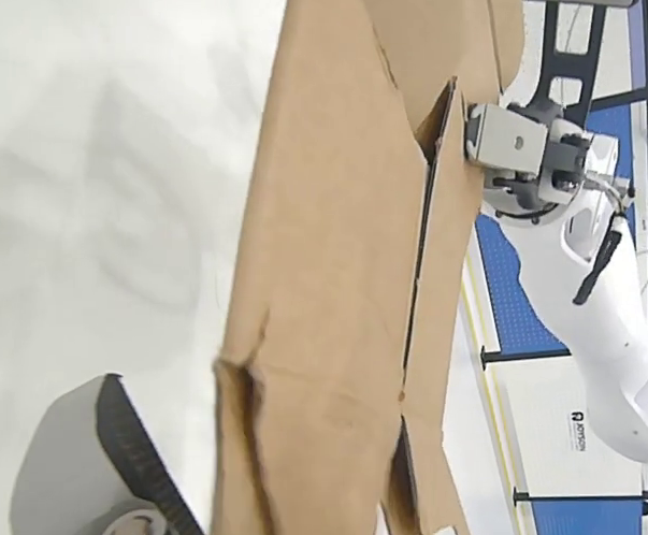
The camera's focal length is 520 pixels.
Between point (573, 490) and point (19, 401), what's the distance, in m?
4.075 metres
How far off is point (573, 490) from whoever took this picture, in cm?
341.1 centimetres
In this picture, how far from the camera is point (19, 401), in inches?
8.8 inches
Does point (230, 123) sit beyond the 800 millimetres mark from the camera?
No
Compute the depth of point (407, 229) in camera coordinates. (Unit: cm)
15.0 centimetres
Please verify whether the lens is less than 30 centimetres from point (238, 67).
No
